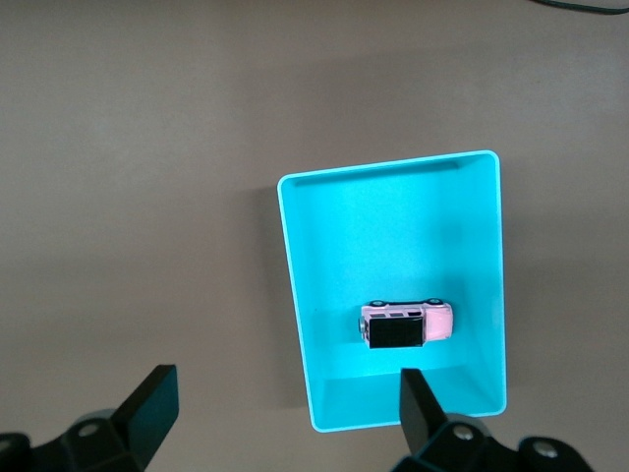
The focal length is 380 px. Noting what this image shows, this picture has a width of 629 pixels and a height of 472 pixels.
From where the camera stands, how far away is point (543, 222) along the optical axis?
0.52 m

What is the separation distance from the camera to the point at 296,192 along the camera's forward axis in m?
0.52

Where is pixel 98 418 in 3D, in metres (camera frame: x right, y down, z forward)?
(-0.064, 0.053, 0.110)

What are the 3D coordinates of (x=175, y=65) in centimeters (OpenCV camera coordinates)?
(-18.2, -22.1, 48.6)

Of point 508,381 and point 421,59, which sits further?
point 508,381

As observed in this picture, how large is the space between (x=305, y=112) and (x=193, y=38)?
0.553 feet

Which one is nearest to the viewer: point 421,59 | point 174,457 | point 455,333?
point 421,59

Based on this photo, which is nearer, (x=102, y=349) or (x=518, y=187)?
(x=518, y=187)

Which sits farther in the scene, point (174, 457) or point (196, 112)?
point (174, 457)

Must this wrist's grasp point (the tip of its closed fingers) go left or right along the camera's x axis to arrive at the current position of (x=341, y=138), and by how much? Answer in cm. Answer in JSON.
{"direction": "right", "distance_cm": 4.3}

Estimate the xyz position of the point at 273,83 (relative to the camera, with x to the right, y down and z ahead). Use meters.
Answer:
(-0.056, -0.199, 0.488)

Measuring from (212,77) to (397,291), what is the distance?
38.0cm

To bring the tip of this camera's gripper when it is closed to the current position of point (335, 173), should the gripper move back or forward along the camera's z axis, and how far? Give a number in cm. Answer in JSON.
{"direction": "forward", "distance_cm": 29.6}

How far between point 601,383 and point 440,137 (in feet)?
1.44

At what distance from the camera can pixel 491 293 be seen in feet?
1.45

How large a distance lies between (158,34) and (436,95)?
363 millimetres

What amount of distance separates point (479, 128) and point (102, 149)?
50.0cm

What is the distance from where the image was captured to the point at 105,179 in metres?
0.52

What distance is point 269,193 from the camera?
1.689ft

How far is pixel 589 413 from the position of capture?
0.57 meters

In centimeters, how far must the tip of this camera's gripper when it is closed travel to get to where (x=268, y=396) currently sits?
45.2

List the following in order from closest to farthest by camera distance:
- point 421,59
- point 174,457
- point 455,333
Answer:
point 421,59
point 455,333
point 174,457

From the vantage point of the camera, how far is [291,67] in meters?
0.48

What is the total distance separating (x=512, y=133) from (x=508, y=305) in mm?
238

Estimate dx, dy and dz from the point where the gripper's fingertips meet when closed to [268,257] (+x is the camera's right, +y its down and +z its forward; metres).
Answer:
(-0.056, -0.032, 0.368)

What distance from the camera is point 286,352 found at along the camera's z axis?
56.0 cm

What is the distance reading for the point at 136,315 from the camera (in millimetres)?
552
